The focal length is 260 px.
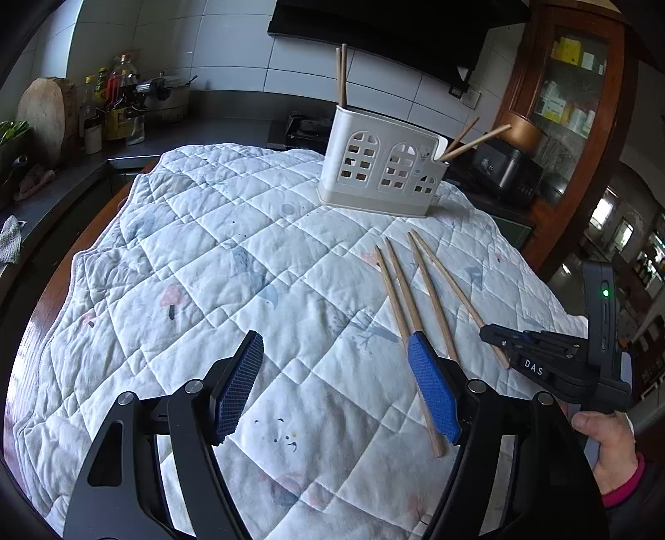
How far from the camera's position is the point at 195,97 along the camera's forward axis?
0.747 meters

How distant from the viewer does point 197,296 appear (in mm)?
199

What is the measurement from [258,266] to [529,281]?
446mm

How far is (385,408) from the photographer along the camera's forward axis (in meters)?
0.164

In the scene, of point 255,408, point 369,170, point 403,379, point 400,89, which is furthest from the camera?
point 400,89

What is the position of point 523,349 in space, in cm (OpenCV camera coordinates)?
(15.8, 6.8, 16.5)

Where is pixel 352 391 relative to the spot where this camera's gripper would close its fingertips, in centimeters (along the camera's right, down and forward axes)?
(1.2, 5.4, 4.0)

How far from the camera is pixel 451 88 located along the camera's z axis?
3.010 ft

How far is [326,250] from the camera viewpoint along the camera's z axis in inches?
11.38

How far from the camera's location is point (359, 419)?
0.507ft

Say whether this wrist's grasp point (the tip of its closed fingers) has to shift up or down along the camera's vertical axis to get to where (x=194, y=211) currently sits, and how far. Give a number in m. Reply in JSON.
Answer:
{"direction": "up", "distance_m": 0.109}

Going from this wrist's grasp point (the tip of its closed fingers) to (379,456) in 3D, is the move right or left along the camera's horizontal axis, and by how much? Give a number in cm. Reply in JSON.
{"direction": "right", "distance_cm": 2.9}

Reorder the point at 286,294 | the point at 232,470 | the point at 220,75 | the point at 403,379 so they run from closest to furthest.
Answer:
the point at 232,470 < the point at 403,379 < the point at 286,294 < the point at 220,75

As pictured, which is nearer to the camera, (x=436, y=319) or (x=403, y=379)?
(x=403, y=379)

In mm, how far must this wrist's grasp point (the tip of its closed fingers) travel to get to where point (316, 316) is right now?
87

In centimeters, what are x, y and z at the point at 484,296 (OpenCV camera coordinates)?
(19.8, 3.7, 29.8)

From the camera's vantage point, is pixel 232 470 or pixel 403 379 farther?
pixel 403 379

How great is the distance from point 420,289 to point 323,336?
0.133 metres

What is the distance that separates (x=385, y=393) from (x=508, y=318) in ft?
0.711

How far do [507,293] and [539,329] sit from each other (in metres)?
0.078

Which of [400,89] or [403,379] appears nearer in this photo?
[403,379]

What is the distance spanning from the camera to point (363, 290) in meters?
0.254

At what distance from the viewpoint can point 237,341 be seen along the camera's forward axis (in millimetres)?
178

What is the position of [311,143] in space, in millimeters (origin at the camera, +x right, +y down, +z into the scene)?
(-74, -378, 704)

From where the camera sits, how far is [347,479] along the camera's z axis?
120 millimetres

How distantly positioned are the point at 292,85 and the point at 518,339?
1106 millimetres

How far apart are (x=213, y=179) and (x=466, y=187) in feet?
2.707
